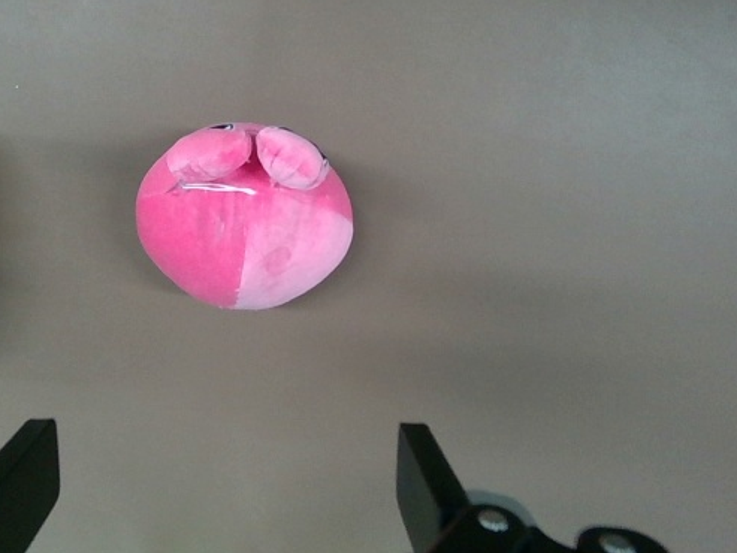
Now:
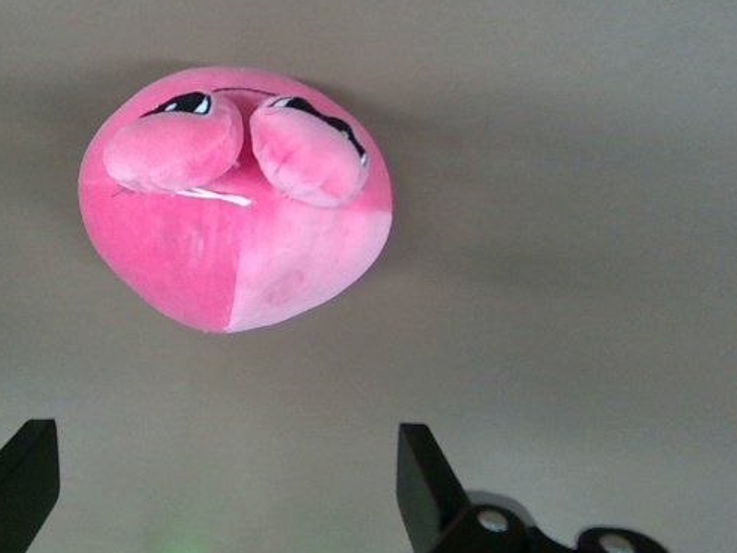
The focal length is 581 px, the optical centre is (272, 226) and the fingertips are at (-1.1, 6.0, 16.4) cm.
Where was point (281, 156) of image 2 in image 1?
[274, 152]
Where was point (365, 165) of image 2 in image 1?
[326, 164]
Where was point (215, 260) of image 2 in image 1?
[231, 236]
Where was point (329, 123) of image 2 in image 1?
[303, 138]
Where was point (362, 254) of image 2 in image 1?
[332, 247]
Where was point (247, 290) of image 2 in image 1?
[252, 254]
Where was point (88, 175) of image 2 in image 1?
[146, 190]
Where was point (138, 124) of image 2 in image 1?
[191, 135]
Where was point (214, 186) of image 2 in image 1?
[233, 182]
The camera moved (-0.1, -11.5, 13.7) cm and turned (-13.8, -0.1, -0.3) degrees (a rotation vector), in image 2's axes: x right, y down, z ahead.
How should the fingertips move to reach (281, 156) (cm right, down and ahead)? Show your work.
In image 1: (274, 152)
Lens distortion: small
Corrected for the turn = (274, 152) rotated by (13.8, 0.1, 0.3) degrees = (276, 2)
Shift in y = 2 - 156 = -154 px
Pixels from centre = 2 - 226 = -224 px
Depth = (focal length * move down - pixels from centre * move ahead) / shift = (581 * (-11.5) - (-224) * 13.7) / (-154) = (-6681.5 - (-3068.8)) / (-154) = -3612.7 / (-154) = 23.5 cm
Right of the camera = (x - centre x) * depth / focal length = (281 - 272) * 23.5 / 581 = 0.4 cm
Down from the camera = (y - centre y) * depth / focal length = (156 - 226) * 23.5 / 581 = -2.8 cm
Offset = (right, down, depth) - fingertips = (0.4, -2.8, 23.5) - (-1.1, 6.0, 16.4) = (1.5, -8.8, 7.1) cm
Between the fingers? no
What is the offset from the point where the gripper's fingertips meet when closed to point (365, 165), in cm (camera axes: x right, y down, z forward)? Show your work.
In image 1: (326, 164)
Lens distortion: small
Corrected for the turn = (326, 164) rotated by (13.8, 0.1, 0.3) degrees = (331, 16)
Shift in y = 16 - 165 = -149 px
Pixels from centre = 16 - 226 = -210 px
Depth = (focal length * move down - pixels from centre * move ahead) / shift = (581 * (-11.5) - (-210) * 13.7) / (-149) = (-6681.5 - (-2877)) / (-149) = -3804.5 / (-149) = 25.5 cm
Right of the camera = (x - centre x) * depth / focal length = (365 - 272) * 25.5 / 581 = 4.1 cm
Down from the camera = (y - centre y) * depth / focal length = (165 - 226) * 25.5 / 581 = -2.7 cm
Offset = (right, down, depth) - fingertips = (4.1, -2.7, 25.5) - (-1.1, 6.0, 16.4) = (5.2, -8.7, 9.1) cm
Between the fingers? no
